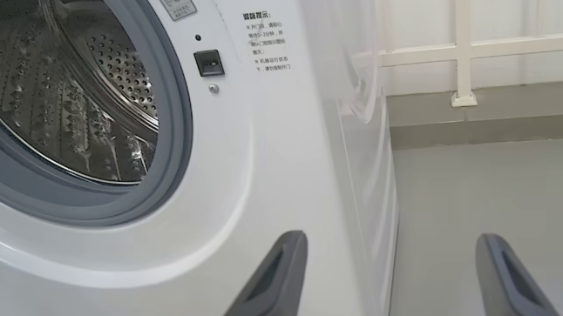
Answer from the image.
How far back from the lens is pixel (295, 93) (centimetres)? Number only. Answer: 35.9
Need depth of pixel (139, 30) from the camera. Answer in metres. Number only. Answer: 0.388
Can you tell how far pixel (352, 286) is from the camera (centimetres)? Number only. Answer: 45.1
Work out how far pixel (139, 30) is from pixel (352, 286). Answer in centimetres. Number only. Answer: 31.7
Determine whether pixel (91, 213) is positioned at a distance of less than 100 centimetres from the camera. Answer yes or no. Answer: yes
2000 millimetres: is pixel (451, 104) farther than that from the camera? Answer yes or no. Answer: no
